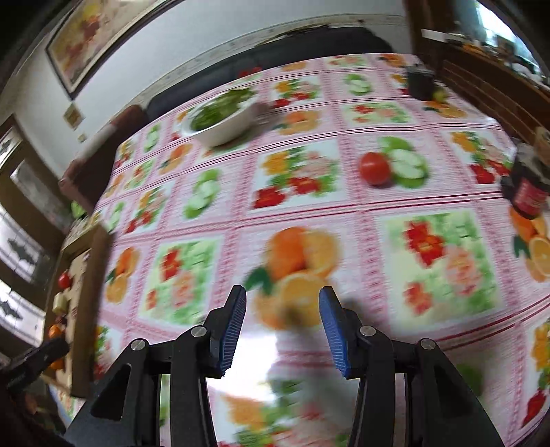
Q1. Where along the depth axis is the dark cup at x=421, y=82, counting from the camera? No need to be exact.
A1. The camera is 22 centimetres from the dark cup at x=421, y=82.

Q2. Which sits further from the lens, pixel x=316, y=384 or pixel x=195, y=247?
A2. Pixel x=195, y=247.

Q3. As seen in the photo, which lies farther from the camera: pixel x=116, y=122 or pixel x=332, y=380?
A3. Pixel x=116, y=122 is the more distant one.

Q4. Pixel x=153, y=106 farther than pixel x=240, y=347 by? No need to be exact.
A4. It's 104 centimetres deeper.

